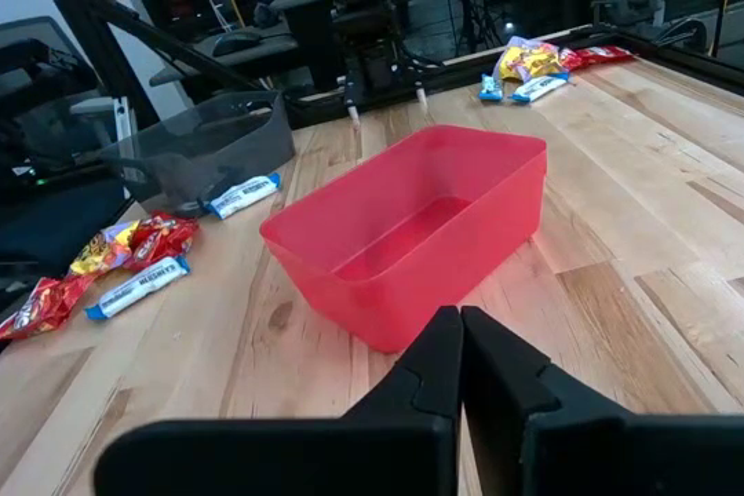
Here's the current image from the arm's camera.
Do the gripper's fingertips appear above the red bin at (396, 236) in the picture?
No.

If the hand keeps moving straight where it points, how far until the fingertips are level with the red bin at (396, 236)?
Approx. 26.7 centimetres.

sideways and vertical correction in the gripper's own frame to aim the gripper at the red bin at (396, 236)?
Left by 3.3 centimetres and down by 7.0 centimetres.

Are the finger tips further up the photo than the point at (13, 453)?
Yes.

